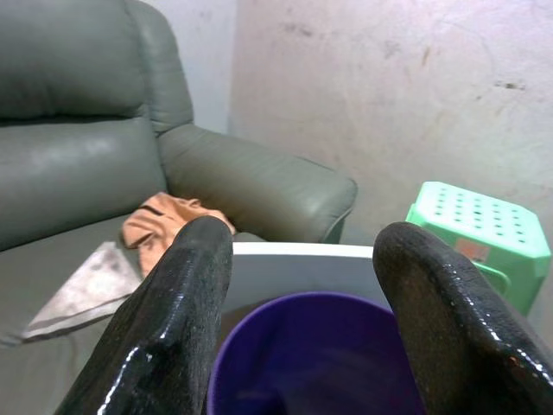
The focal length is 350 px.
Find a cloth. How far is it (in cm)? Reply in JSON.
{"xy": [150, 229], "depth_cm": 76.7}
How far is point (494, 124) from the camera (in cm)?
88.2
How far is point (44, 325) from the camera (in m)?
0.556
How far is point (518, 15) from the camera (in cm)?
80.7
